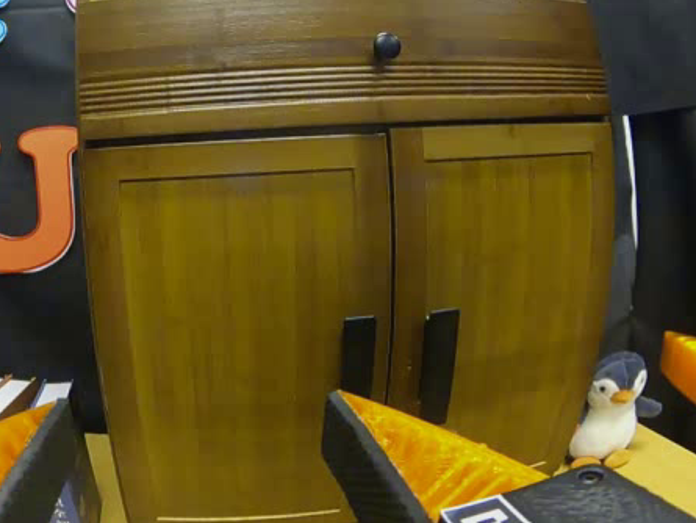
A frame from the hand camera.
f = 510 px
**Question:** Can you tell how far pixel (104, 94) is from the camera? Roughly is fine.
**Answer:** Along the camera's viewing axis, pixel (104, 94) is 14 inches out.

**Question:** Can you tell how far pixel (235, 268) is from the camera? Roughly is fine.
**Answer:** Along the camera's viewing axis, pixel (235, 268) is 16 inches out.

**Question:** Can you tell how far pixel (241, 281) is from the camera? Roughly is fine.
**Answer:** Along the camera's viewing axis, pixel (241, 281) is 17 inches out.

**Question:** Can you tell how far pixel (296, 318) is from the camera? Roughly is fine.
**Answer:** Along the camera's viewing axis, pixel (296, 318) is 17 inches out.

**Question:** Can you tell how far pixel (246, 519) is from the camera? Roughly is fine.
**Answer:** Along the camera's viewing axis, pixel (246, 519) is 20 inches out.

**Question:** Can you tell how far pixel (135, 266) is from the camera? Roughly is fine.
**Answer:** Along the camera's viewing axis, pixel (135, 266) is 16 inches out.

